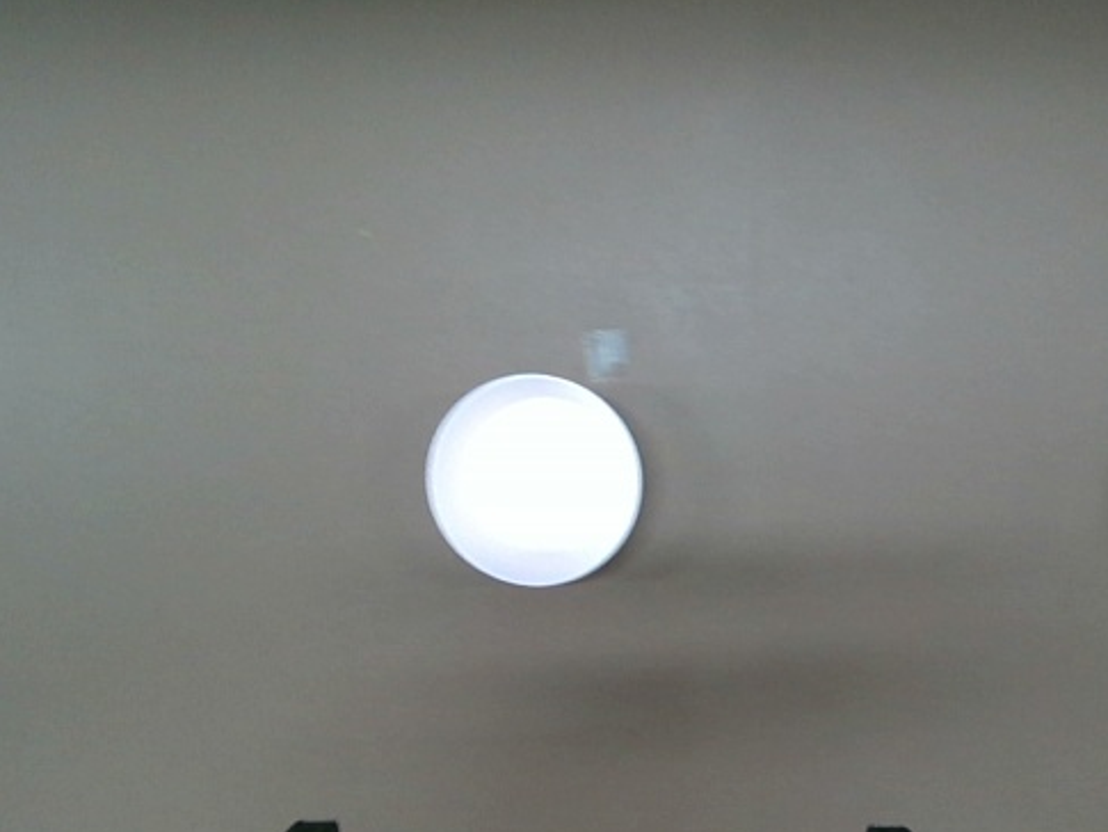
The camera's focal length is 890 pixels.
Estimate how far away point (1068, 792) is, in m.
0.545
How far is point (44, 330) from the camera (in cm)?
54.5
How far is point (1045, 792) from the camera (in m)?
0.546
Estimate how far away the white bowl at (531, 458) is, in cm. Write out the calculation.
True size ≈ 12.1 cm
Edges: (533, 376), (533, 586)
Size in pixels = 586 - 376 = 210 px
Depth = focal length * true size / size in pixels = 890 * 12.1 / 210 = 51.3 cm
